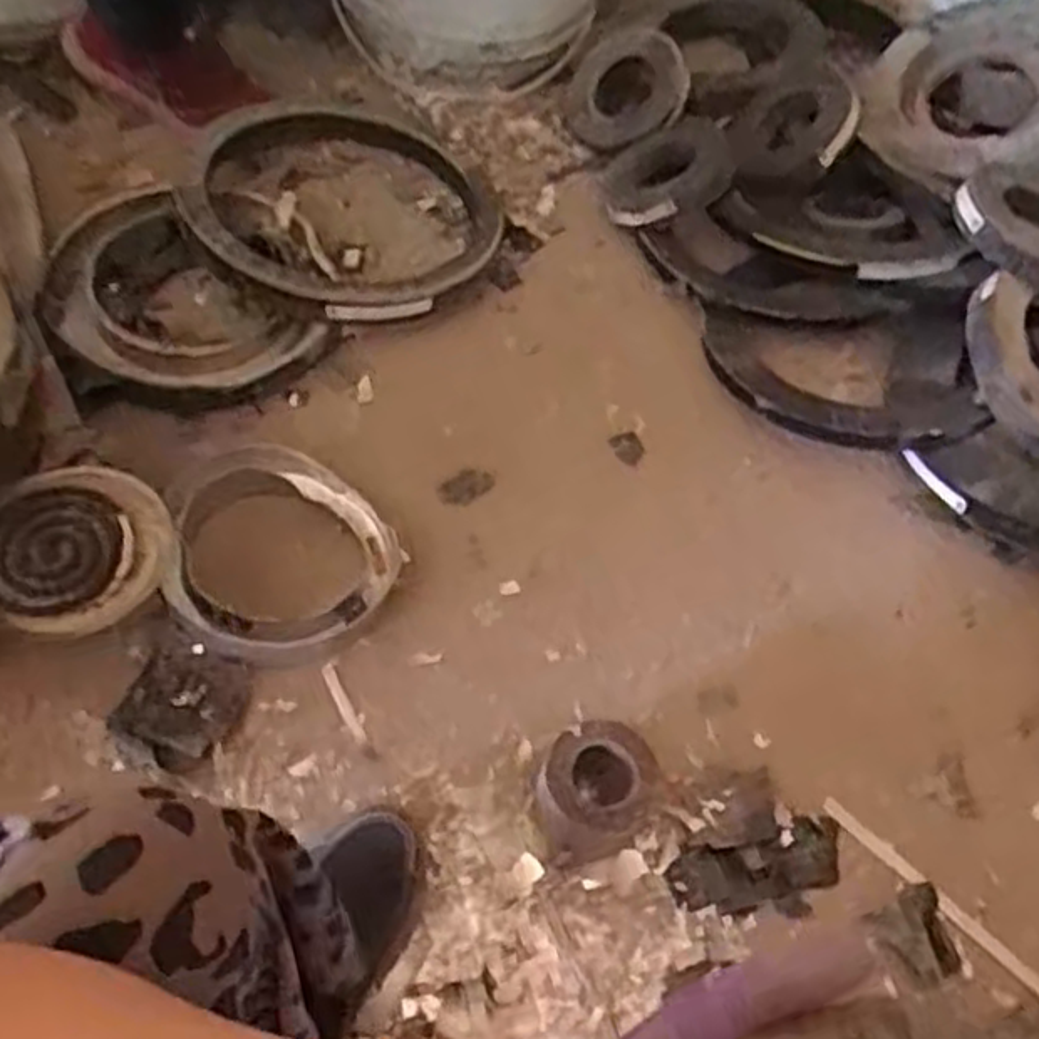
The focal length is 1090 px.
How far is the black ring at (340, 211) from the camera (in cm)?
112.8
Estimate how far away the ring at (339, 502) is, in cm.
93.4
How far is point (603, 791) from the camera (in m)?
0.791
